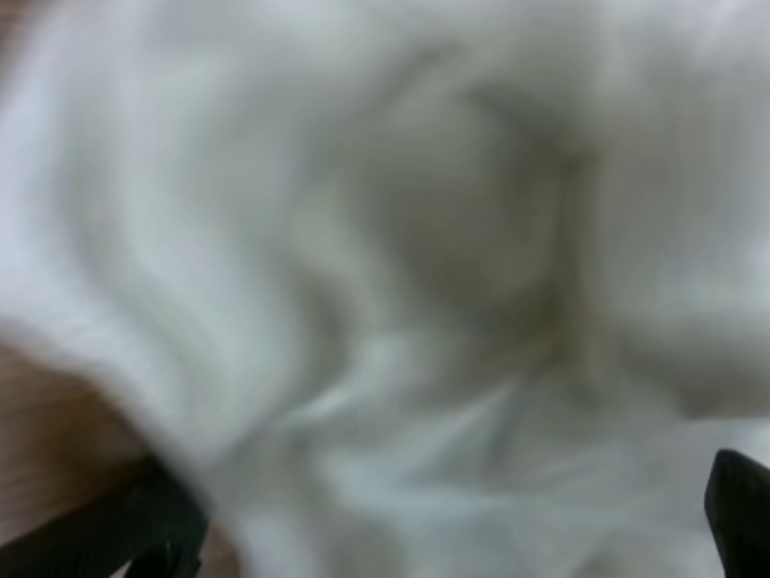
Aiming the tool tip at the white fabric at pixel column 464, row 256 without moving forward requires 0.2 centimetres to the right and 3.0 centimetres up.
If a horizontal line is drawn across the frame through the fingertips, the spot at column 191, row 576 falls below it.
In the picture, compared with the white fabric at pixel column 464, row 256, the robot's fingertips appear lower.
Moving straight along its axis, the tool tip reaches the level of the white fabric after 3.2 centimetres.
